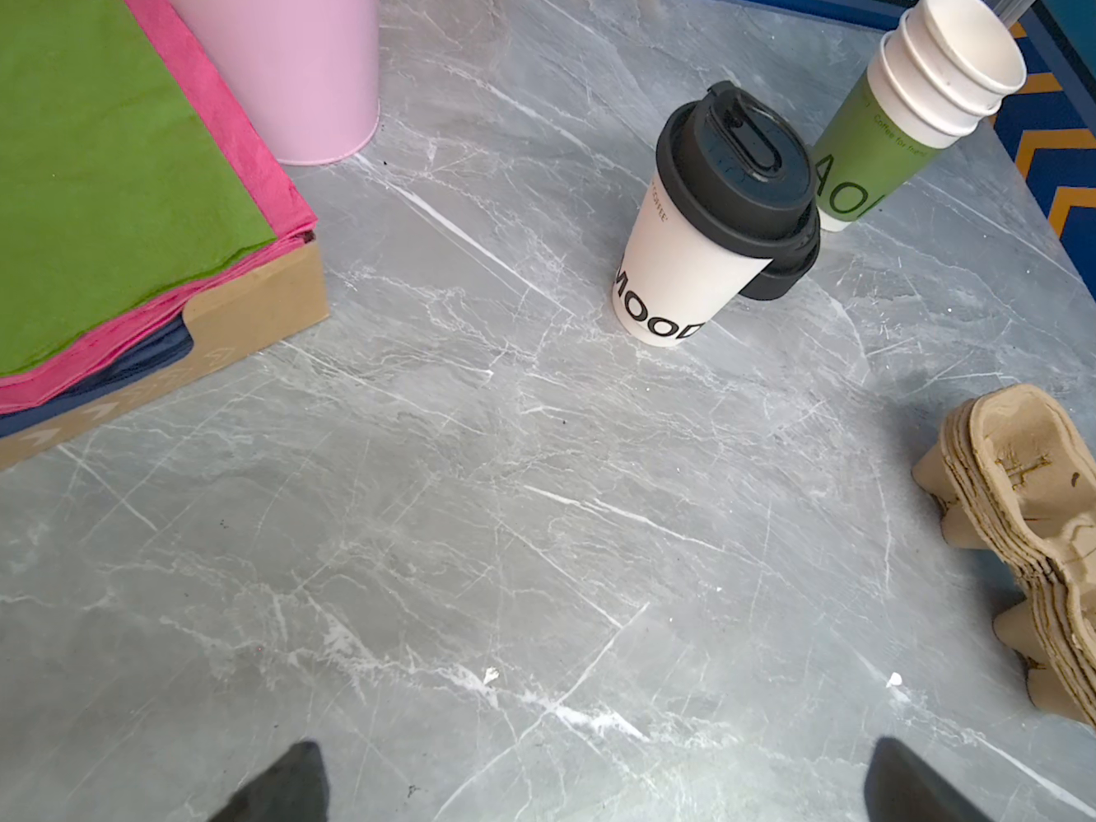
**Question:** What gripper opening do I need for the black lid at pixel 737,175? (Unit: millimetres)
**Answer:** 85

**Question:** At what distance from the camera does the black lid at pixel 737,175 appear? (Unit: millimetres)
**Answer:** 261

